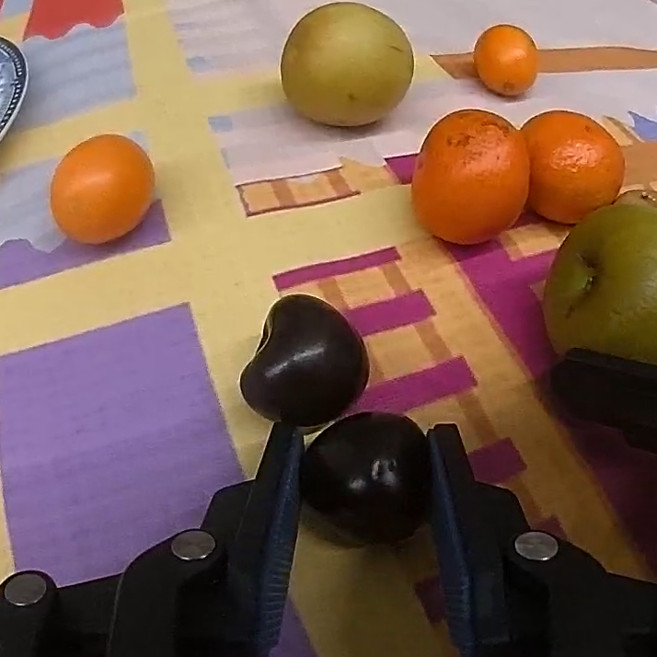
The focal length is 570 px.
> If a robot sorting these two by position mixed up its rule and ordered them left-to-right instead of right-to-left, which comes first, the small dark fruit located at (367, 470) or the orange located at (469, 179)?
The small dark fruit.
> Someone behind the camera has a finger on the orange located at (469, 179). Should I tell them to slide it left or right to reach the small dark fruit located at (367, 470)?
Left.
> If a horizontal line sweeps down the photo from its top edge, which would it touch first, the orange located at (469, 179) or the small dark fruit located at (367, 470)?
The orange.
